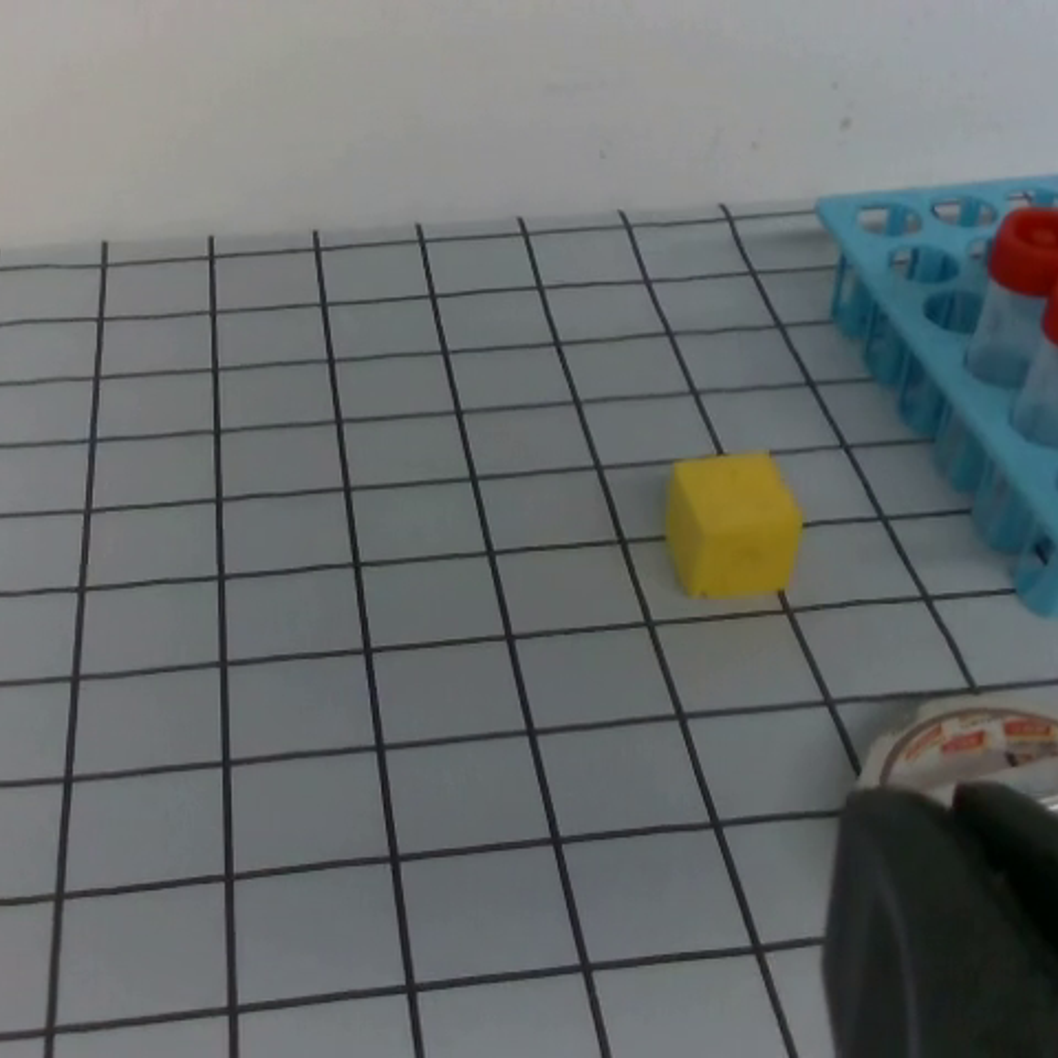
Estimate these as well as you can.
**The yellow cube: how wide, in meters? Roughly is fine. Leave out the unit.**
0.05

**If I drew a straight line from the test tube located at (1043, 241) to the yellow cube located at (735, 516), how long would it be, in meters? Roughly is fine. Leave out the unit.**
0.13

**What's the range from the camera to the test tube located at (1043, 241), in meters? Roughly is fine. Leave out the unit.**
0.45

